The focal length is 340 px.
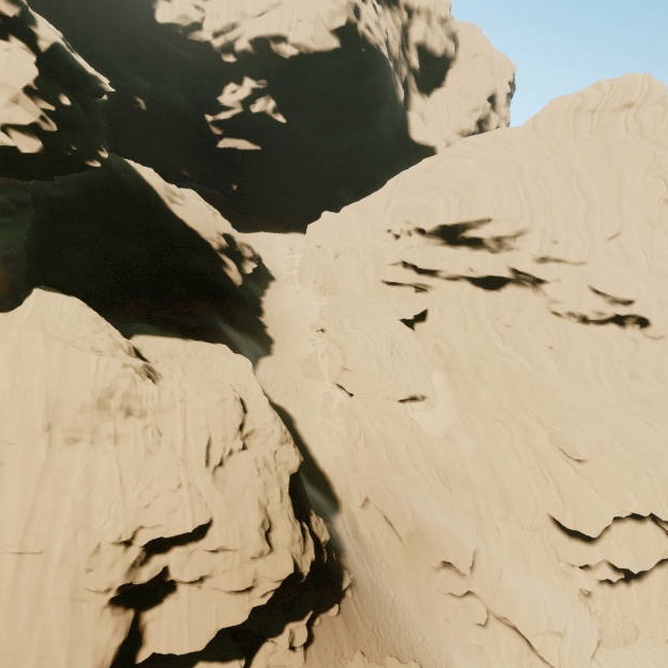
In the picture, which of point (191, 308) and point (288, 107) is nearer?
point (191, 308)

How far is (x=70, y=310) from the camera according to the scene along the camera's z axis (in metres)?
17.1

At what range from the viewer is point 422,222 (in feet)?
113

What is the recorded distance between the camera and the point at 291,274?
154 feet

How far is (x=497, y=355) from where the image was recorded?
33.0 meters

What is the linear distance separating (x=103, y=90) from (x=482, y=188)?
3064 cm

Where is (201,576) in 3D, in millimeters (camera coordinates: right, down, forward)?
(-5399, 9905, 13890)

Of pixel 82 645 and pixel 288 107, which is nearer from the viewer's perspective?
pixel 82 645

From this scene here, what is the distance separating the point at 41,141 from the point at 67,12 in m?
40.3

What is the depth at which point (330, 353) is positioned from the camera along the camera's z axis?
1250 inches

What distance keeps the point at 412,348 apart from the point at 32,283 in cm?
3225

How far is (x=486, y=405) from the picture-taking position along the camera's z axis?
30174mm

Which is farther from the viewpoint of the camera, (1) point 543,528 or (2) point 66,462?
(1) point 543,528

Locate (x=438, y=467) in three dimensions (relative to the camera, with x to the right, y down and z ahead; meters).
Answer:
(7.95, 10.13, 25.89)

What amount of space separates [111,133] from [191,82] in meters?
16.5

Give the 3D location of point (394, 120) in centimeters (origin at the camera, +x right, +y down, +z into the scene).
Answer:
(1324, -4641, 7358)

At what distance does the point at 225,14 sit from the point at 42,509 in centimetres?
6458

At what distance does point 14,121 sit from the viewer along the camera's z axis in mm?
15818

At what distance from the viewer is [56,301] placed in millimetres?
17169

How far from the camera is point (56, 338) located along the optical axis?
15.2 meters

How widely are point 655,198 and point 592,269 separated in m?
8.99

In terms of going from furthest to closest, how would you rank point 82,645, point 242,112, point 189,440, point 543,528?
point 242,112 > point 543,528 > point 189,440 > point 82,645

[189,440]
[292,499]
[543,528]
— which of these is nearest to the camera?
[189,440]
